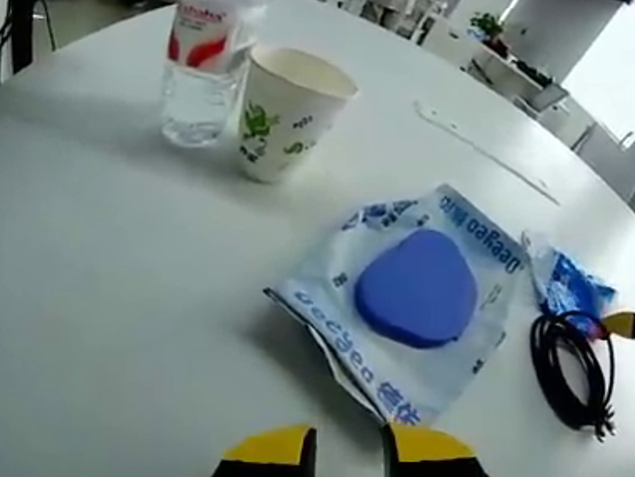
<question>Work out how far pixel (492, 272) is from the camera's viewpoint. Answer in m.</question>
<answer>0.260 m.</answer>
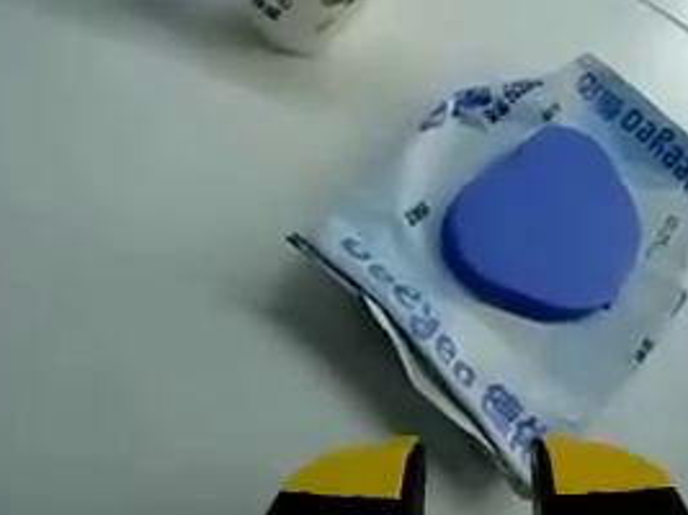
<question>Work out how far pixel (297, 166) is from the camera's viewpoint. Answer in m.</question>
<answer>0.194 m.</answer>
